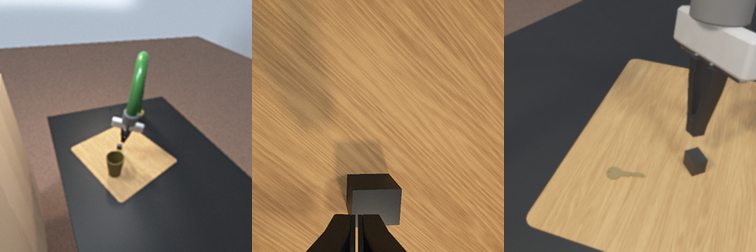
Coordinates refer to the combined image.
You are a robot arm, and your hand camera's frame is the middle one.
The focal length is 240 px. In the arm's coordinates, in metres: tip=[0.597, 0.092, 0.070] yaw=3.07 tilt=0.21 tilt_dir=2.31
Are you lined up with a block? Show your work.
Block: at (374, 197)
Spot straight below the gripper: (343, 187)
Error right in the picture: about 0.015 m
Error up in the picture: about 0.004 m
Picture right, in the arm's axes = (cos(yaw), sin(yaw)) = (cos(3.07), sin(3.07)) = (-0.997, 0.072)
Picture up, in the arm's axes = (-sin(yaw), cos(yaw)) = (-0.072, -0.997)
Move = error right * picture right + error up * picture up = 0.015 * (-0.997, 0.072) + 0.004 * (-0.072, -0.997) = (-0.015, -0.003) m
Goal = tip + move = (0.597, 0.092) + (-0.015, -0.003) = (0.582, 0.089) m
Distance to move = sqrt((-0.015)^2 + (-0.003)^2) = 0.015 m
Lined up (within 0.02 m)? 0.015 < 0.02, so yes
